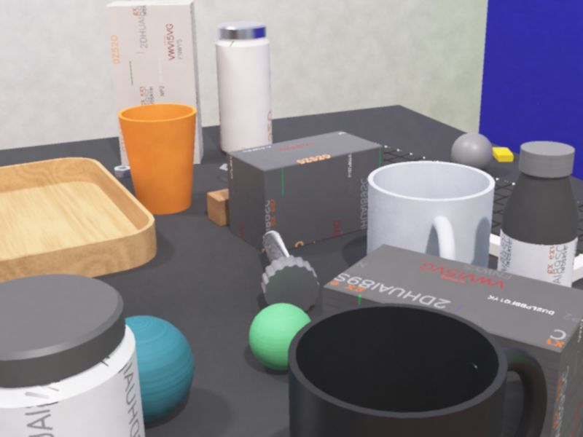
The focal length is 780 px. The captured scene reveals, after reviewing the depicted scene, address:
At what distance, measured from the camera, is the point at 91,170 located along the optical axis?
0.80 metres

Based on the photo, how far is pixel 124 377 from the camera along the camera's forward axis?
30.9 centimetres

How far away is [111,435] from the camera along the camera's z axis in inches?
12.06

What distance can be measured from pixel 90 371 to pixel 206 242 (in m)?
0.36

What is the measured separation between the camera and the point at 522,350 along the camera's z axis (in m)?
0.32

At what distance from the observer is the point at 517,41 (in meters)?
1.09

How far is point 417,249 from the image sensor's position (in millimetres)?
521

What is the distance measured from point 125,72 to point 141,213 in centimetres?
23.4

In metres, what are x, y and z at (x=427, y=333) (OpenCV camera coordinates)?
(0.057, 0.048, 0.328)

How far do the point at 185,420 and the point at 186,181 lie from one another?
0.33 meters

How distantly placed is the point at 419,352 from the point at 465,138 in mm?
507

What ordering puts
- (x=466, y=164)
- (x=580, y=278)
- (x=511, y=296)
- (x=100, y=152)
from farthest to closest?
(x=100, y=152)
(x=466, y=164)
(x=580, y=278)
(x=511, y=296)

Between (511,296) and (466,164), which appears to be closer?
(511,296)

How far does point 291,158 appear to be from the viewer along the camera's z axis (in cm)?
63.4

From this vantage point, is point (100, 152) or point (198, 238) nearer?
point (198, 238)

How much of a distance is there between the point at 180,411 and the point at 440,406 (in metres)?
0.16

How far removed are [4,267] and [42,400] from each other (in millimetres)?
306

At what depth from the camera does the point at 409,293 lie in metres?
0.38

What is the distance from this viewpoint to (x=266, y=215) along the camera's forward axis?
24.37 inches

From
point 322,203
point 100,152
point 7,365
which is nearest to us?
point 7,365

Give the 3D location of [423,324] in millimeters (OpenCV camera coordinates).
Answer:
(56, 45, 328)

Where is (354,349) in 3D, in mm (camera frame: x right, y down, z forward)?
(27, 56, 334)

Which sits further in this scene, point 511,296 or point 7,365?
point 511,296
